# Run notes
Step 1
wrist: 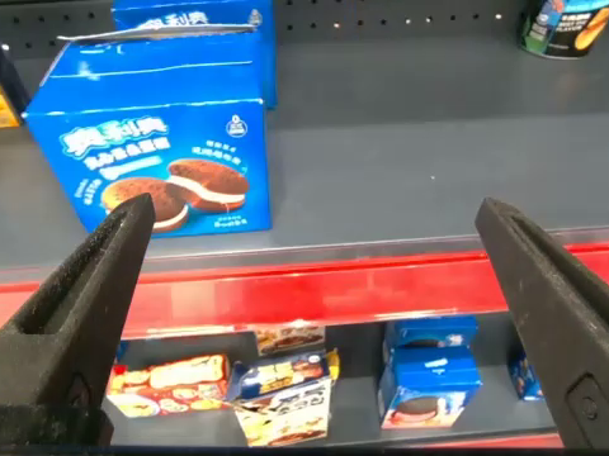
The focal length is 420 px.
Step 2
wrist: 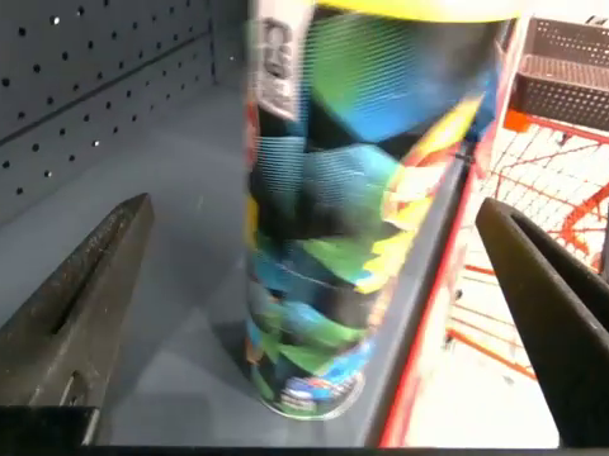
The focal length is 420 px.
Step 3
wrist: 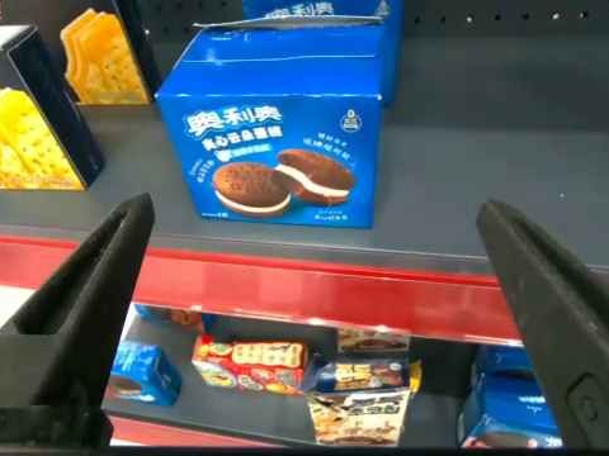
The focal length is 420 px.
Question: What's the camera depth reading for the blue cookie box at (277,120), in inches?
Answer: It's about 7.5 inches away.

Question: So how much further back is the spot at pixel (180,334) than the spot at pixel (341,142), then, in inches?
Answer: By about 16.8 inches.

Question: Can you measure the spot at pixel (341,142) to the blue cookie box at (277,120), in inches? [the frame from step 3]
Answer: The distance is about 1.2 inches.

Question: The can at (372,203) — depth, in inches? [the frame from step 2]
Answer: Depth: 4.2 inches.

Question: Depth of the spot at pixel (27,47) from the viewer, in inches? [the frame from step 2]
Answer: Maybe 10.7 inches.

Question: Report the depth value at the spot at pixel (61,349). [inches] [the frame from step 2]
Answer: Somewhere near 2.8 inches.

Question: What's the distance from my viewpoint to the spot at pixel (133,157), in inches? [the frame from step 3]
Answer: Depth: 11.7 inches.

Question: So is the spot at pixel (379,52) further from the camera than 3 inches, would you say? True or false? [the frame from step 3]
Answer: True.

